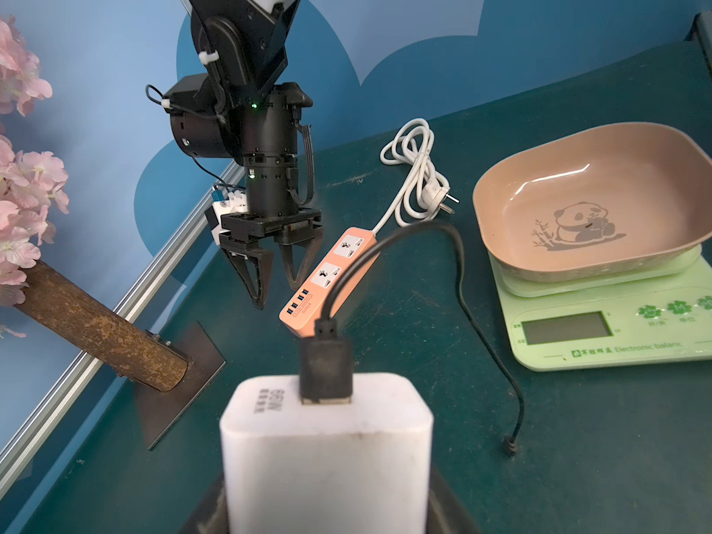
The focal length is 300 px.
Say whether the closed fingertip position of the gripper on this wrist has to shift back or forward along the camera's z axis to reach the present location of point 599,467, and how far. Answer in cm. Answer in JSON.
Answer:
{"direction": "forward", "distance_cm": 11.1}

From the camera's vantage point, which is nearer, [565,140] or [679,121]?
[565,140]

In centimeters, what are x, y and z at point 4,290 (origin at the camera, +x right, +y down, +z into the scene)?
(-33.5, 1.9, 25.0)

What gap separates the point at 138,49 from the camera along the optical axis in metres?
0.50

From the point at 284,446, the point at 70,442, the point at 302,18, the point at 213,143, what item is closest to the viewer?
the point at 284,446

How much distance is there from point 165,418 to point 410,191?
17.17 inches

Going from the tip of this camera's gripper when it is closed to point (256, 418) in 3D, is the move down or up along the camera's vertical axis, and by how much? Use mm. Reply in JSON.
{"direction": "up", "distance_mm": 25}

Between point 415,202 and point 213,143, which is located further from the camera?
point 415,202

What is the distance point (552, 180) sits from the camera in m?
0.31

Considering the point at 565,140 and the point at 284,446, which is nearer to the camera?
the point at 284,446

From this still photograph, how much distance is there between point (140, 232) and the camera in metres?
0.50

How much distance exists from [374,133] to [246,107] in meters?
0.43

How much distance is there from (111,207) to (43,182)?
0.684 ft

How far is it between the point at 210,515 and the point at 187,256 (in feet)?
1.88

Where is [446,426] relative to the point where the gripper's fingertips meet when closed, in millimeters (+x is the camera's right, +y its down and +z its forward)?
(83, 66, 156)

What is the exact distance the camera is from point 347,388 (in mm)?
71

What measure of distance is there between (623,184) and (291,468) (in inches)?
13.49

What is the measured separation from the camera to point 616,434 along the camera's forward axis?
210 mm

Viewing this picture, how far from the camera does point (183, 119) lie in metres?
0.28

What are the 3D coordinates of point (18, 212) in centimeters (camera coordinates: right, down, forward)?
(-30.5, -4.7, 24.3)

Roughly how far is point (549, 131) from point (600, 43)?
14.5 centimetres

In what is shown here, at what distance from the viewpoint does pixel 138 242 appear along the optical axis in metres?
0.50

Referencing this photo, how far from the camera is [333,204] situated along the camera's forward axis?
1.702 feet

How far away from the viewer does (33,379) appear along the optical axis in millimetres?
373

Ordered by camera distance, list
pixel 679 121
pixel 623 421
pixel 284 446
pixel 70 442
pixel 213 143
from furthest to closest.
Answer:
pixel 70 442
pixel 679 121
pixel 213 143
pixel 623 421
pixel 284 446

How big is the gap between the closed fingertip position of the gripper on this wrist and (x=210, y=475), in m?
0.29

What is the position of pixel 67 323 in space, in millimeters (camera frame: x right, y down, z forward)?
(-318, 57, 294)
